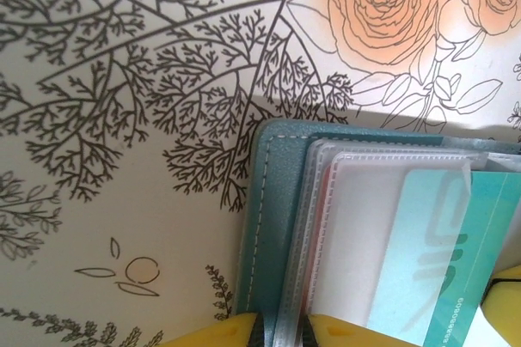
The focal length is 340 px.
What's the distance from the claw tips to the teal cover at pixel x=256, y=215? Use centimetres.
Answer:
3.5 cm
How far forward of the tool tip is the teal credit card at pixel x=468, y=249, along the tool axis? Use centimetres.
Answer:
2.3 cm
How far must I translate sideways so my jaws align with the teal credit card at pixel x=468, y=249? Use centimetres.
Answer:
right by 6.1 cm
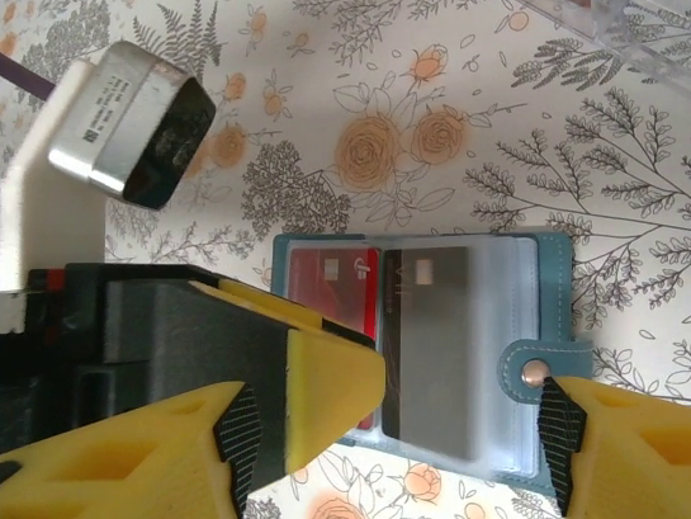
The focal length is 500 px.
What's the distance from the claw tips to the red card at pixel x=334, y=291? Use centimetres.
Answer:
15.9 cm
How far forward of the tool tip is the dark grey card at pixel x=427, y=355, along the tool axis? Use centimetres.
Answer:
10.4 cm
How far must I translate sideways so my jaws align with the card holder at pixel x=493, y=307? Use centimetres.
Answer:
right by 4.2 cm
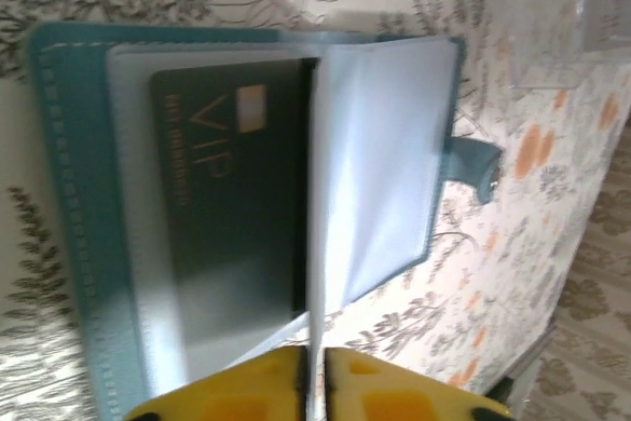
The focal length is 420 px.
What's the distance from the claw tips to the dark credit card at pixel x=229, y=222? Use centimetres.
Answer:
4.2 cm
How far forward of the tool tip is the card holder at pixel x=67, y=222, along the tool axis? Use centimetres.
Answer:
0.7 cm
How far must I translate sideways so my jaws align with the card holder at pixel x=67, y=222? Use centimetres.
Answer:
left by 5.2 cm
